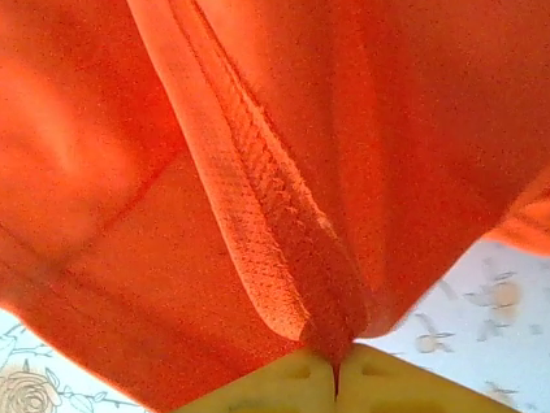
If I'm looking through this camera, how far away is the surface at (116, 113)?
18.1 cm.
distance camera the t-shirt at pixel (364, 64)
15.4 cm.
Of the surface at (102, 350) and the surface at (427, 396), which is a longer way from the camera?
The surface at (102, 350).
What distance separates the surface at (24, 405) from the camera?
22.7 cm.
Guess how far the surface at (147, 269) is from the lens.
18.8 cm.
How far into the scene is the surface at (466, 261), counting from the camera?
22.5 cm.
